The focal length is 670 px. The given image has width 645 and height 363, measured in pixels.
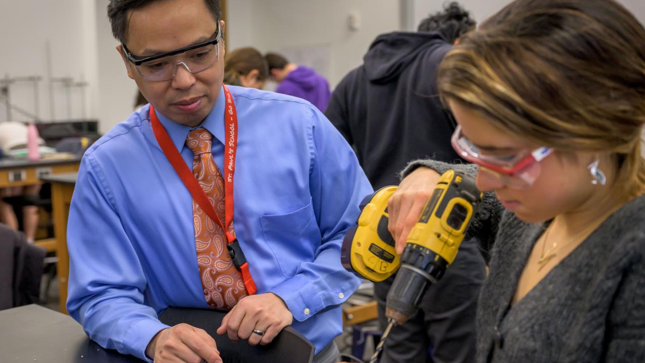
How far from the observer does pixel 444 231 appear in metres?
1.11

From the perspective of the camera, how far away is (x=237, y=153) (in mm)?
1649

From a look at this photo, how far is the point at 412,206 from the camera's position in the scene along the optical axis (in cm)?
121

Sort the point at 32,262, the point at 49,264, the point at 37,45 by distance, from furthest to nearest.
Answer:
the point at 37,45, the point at 49,264, the point at 32,262

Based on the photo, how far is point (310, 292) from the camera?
1.56m

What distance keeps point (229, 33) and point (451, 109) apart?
784 cm

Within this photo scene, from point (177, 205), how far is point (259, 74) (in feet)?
9.47

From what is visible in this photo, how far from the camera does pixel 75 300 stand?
1525 millimetres

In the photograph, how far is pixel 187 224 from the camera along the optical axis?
158cm

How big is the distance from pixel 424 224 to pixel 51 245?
483 cm

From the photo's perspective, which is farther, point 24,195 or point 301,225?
point 24,195

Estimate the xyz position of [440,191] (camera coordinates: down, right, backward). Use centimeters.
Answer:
(2, 20, -115)

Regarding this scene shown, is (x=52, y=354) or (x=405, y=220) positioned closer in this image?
(x=405, y=220)

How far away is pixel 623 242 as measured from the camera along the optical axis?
0.88 meters

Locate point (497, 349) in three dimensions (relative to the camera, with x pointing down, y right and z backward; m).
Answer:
(0.26, 0.27, -1.05)

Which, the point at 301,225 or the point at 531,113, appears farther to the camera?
the point at 301,225

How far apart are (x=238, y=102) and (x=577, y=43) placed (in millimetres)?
1030

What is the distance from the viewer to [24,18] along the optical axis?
9519 mm

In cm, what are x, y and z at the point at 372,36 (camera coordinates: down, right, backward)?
(-149, 51, -696)

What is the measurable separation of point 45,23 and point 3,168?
5.37 m

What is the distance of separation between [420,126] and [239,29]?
6.28 meters

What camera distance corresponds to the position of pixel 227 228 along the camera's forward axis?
158 centimetres

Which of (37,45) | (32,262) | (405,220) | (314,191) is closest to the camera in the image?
(405,220)
